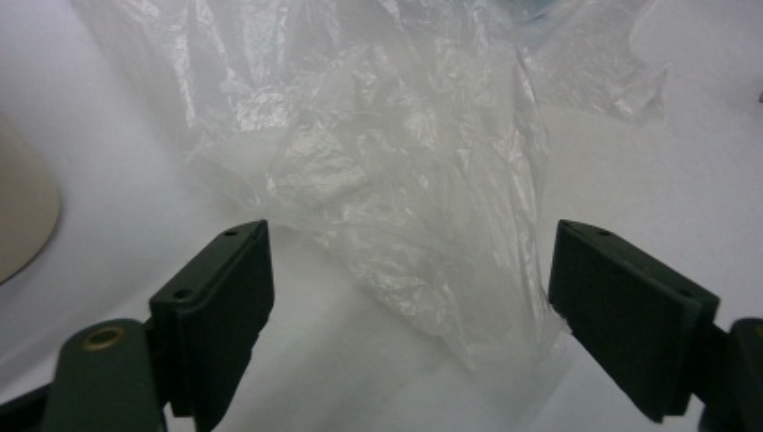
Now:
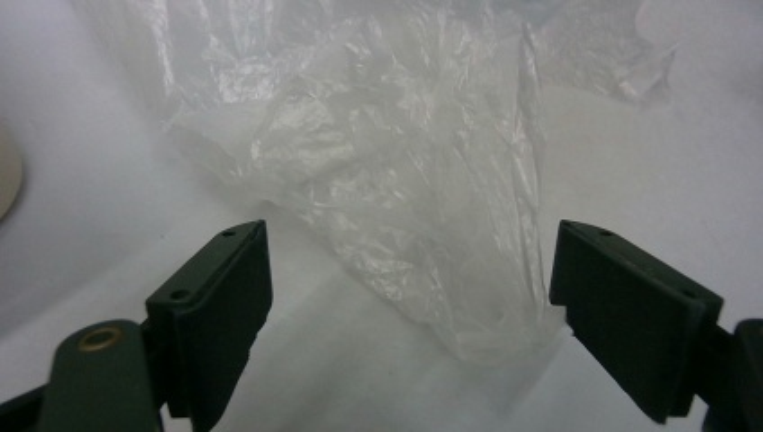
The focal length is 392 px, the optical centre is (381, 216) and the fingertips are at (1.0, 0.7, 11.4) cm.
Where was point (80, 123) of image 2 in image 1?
[109, 157]
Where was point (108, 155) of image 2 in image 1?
[136, 186]
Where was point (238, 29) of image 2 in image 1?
[253, 61]
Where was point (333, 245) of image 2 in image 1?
[348, 265]
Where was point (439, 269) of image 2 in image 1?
[449, 283]
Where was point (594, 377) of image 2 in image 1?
[600, 390]
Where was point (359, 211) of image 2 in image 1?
[371, 230]
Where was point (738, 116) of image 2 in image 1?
[732, 129]
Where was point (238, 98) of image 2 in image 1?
[254, 126]
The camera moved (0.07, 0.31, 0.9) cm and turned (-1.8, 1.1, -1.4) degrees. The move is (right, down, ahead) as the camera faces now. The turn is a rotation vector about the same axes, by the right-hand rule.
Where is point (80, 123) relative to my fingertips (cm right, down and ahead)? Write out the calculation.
Match in image 1: (109, 157)
Lens distortion: small
With the camera's turn undone = (109, 157) rotated by (1.8, -1.1, 1.4) degrees = (98, 137)
Disparity in x = 98 - 80 = 18 px
Pixels from centre = 98 - 381 = -283 px
Depth = (focal length * move right - pixels from centre * move ahead) / disparity = (392 * 0.07 - (-283) * 0.9) / 18 = (27.44 - (-254.7)) / 18 = 282.14 / 18 = 15.7 cm
Right of the camera ≈ -12.2 cm
Down from the camera ≈ -3.8 cm
Offset = (right, down, depth) - fingertips = (-12.2, -3.8, 15.7) - (1.0, 0.7, 11.4) = (-13.2, -4.5, 4.3) cm
Is that point where the fingertips would close? no
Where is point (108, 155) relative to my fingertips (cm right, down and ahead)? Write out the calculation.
Match in image 1: (136, 186)
Lens distortion: small
With the camera's turn undone = (136, 186) rotated by (1.8, -1.1, 1.4) degrees = (126, 167)
Disparity in x = 126 - 108 = 18 px
Pixels from centre = 126 - 381 = -255 px
Depth = (focal length * move right - pixels from centre * move ahead) / disparity = (392 * 0.07 - (-255) * 0.9) / 18 = (27.44 - (-229.5)) / 18 = 256.94 / 18 = 14.3 cm
Right of the camera = (x - centre x) * depth / focal length = (108 - 381) * 14.3 / 392 = -10.0 cm
Down from the camera = (y - centre y) * depth / focal length = (155 - 216) * 14.3 / 392 = -2.2 cm
Offset = (right, down, depth) - fingertips = (-10.0, -2.2, 14.3) - (1.0, 0.7, 11.4) = (-11.0, -2.9, 2.9) cm
Is that point where the fingertips would close? no
